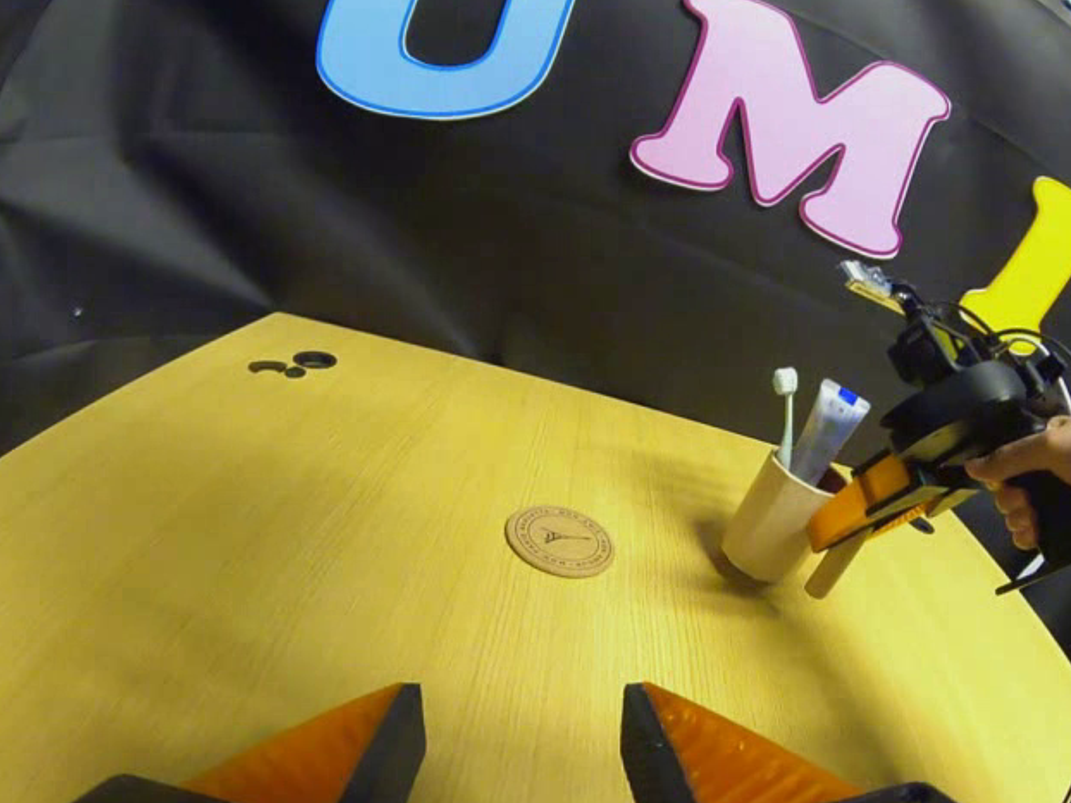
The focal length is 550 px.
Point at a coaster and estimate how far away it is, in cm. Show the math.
Location: (560, 541)
Edges: (506, 523), (612, 558)
Span in the image = √((612 − 506)² + (558 − 523)²) = 112 px
Actual span ≈ 9.2 cm
Distance = focal length × actual span / span in the image = 550 × 9.2 / 112 = 45.2 cm
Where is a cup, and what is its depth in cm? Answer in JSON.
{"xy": [777, 514], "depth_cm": 39.9}
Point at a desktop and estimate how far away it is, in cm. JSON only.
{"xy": [260, 574], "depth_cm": 31.3}
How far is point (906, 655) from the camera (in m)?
0.38
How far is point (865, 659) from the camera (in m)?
0.37
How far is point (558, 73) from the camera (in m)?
0.47
